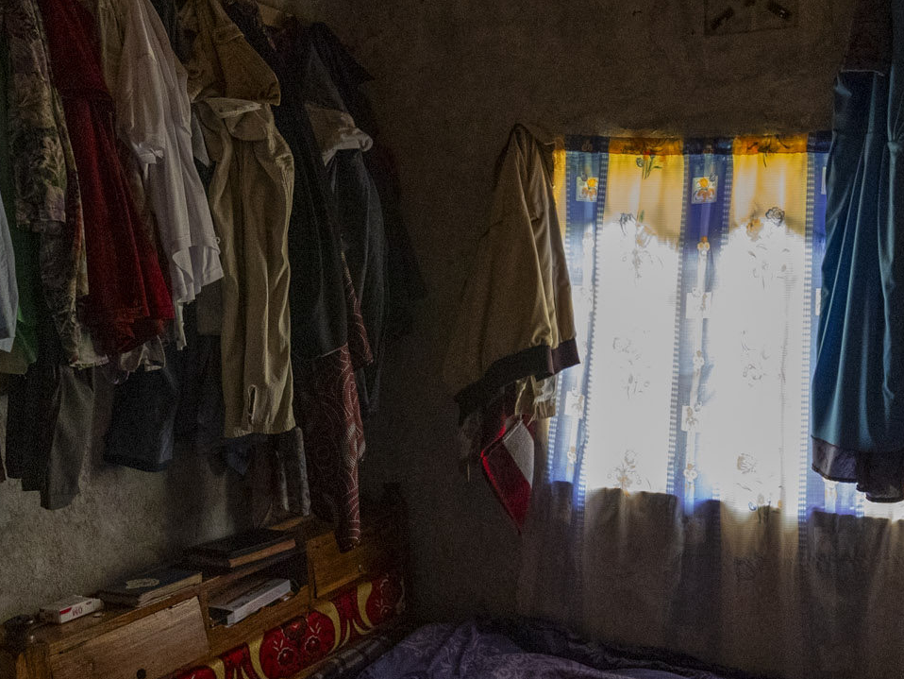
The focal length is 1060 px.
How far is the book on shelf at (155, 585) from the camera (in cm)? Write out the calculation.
Opposite edges: (104, 603), (199, 570)
True span: about 22.0 cm
Span in the image = sqrt((199 - 104)^2 + (603 - 570)^2) = 101 px
Depth = focal length * true span / span in the image = 1060 * 22.0 / 101 = 230.9 cm
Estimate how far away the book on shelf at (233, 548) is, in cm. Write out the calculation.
Opposite edges: (188, 564), (294, 534)
True span: about 26.9 cm
Span in the image = sqrt((294 - 188)^2 + (564 - 534)^2) = 110 px
Depth = focal length * true span / span in the image = 1060 * 26.9 / 110 = 259.2 cm
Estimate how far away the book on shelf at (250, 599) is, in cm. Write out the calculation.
Opposite edges: (211, 617), (291, 582)
True span: about 21.0 cm
Span in the image = sqrt((291 - 211)^2 + (617 - 582)^2) = 87 px
Depth = focal length * true span / span in the image = 1060 * 21.0 / 87 = 255.9 cm
